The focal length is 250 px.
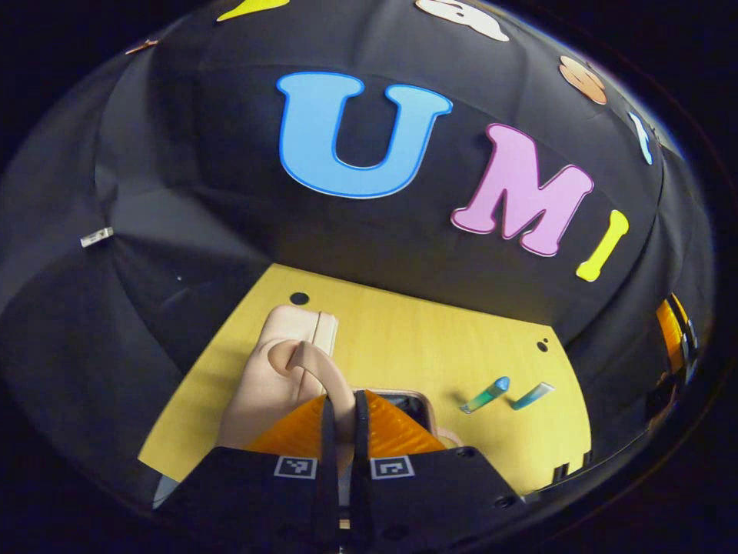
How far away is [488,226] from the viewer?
54.5 centimetres

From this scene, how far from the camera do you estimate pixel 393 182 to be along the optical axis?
1.587 ft

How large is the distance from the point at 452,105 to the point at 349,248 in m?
0.469

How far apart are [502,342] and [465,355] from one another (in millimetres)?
178

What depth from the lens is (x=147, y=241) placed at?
18.46 inches

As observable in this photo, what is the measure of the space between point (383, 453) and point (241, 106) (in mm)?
618

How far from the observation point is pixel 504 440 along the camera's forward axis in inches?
15.46

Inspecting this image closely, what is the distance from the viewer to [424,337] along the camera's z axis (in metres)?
0.663

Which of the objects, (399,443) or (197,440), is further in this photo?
(197,440)

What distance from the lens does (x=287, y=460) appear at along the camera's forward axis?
0.198 ft

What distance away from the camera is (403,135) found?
1.335 ft

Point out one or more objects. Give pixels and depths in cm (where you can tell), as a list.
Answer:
- yellow table [394,338]: 63.7 cm
- beige suitcase [262,385]

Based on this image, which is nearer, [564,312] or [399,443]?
[399,443]

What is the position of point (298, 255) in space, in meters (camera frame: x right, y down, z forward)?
(-0.200, -0.069, 0.692)

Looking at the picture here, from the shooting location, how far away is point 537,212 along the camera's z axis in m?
0.499

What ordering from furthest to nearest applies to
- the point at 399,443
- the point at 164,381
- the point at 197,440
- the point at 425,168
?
the point at 164,381 > the point at 425,168 > the point at 197,440 > the point at 399,443

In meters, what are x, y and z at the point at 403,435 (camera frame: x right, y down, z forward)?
(0.016, 0.076, 0.086)

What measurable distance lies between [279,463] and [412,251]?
602 mm
